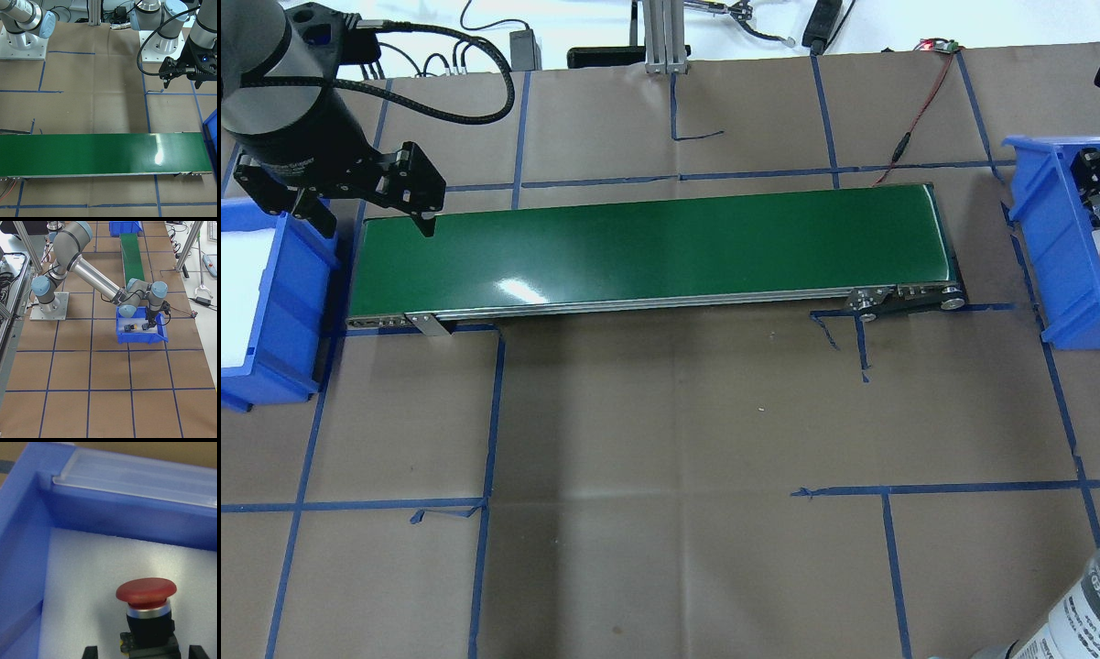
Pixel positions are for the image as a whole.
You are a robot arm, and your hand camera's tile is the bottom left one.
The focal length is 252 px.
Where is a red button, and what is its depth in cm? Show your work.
Location: (146, 591)
Edge pixels: (115, 593), (173, 593)
Span in the image = 173 - 115 = 58 px
Physical span ≈ 3.7 cm
Distance from the camera = focal length × physical span / span in the image = 252 × 3.7 / 58 = 16.1 cm
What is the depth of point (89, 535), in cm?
17.9
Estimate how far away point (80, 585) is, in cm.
18.3
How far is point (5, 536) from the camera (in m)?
0.110
